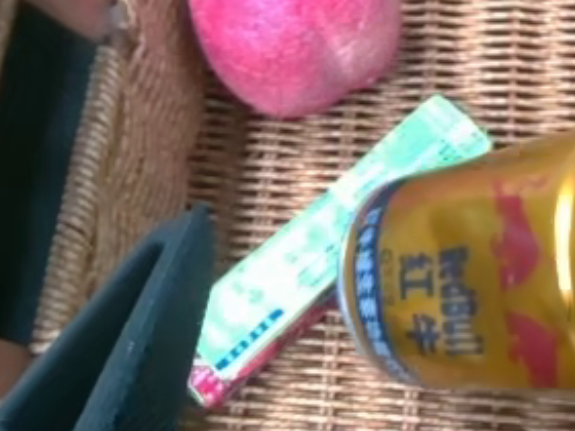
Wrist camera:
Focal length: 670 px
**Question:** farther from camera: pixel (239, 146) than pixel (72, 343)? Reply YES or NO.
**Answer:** YES.

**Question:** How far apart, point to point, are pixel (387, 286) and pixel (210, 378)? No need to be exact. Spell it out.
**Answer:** Eight centimetres.

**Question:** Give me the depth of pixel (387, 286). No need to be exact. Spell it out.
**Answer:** Sixteen centimetres.

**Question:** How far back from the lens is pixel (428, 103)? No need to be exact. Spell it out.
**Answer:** Twenty-three centimetres.

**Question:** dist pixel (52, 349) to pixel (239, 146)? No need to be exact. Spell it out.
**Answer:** Seventeen centimetres.

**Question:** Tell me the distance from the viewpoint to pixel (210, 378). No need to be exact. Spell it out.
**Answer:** Twenty-two centimetres.

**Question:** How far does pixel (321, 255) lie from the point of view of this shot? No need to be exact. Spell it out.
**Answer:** Twenty-two centimetres.

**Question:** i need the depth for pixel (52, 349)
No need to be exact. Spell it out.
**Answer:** Ten centimetres.

